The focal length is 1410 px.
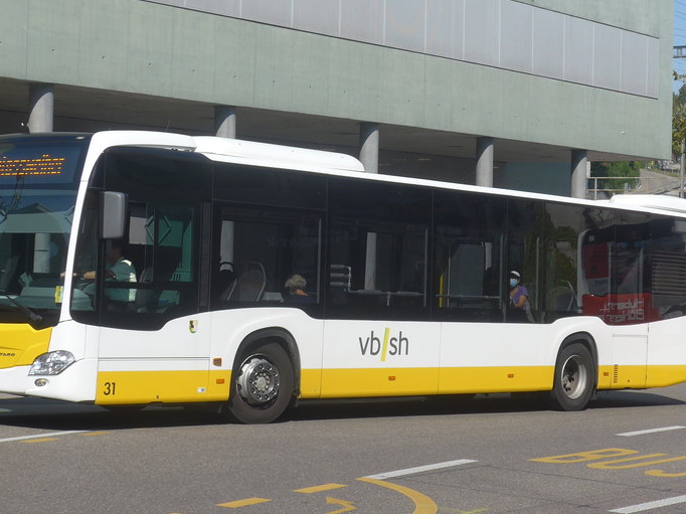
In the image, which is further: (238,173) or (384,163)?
(384,163)

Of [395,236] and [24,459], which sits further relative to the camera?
[395,236]

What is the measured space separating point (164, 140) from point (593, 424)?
628cm

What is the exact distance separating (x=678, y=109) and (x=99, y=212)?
37393 millimetres

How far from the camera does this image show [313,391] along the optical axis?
15.4m

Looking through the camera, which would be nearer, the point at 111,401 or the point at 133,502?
the point at 133,502

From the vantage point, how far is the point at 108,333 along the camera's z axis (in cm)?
1339

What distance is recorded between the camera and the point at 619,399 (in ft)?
72.3

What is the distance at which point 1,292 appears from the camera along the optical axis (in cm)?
1353

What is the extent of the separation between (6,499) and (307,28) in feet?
65.2

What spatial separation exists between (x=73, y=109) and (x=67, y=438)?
15.6m

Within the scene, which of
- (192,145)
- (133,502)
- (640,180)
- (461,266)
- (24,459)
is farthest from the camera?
(640,180)

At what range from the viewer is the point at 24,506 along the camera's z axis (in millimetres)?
9104

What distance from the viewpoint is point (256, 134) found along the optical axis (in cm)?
3279

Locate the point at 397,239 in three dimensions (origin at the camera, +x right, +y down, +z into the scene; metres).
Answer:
(0.64, -0.20, 16.46)

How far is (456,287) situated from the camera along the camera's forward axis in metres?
17.2

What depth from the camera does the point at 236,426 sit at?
14.6 meters

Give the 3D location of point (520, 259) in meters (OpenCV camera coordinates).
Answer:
(2.27, 0.03, 18.00)

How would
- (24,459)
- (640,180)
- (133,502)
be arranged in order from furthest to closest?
(640,180)
(24,459)
(133,502)

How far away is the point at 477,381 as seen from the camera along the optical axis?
1737cm

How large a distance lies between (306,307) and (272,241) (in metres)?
0.86

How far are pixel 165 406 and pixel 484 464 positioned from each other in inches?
241

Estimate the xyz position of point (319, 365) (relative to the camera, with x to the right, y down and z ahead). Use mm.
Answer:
(-257, 1185, 15451)
